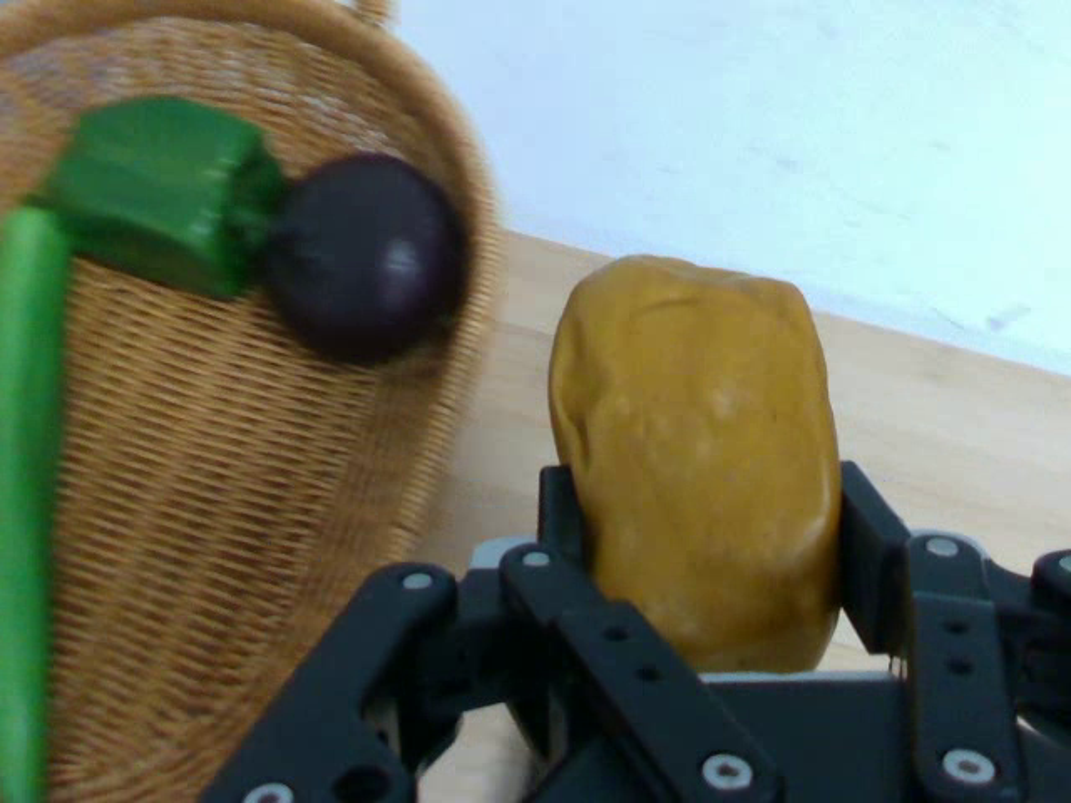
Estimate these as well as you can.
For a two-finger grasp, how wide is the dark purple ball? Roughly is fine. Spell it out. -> eight centimetres
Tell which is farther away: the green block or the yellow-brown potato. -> the green block
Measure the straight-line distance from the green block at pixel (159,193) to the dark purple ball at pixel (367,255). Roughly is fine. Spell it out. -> nine centimetres
